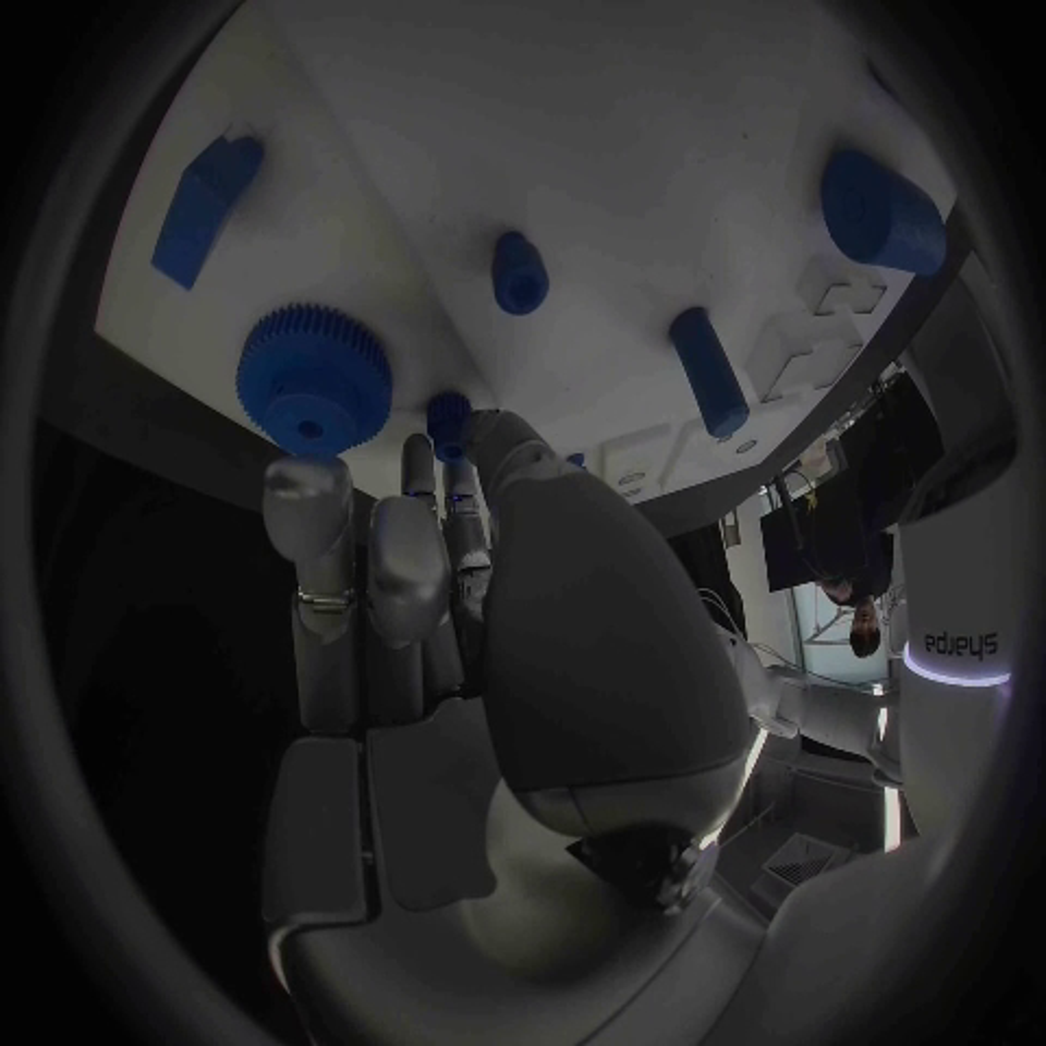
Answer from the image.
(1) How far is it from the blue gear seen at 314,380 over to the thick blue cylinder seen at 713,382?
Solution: 13.5 centimeters
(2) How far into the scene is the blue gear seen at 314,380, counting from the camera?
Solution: 8.0 centimeters
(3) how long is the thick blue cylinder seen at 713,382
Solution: 3.9 centimeters
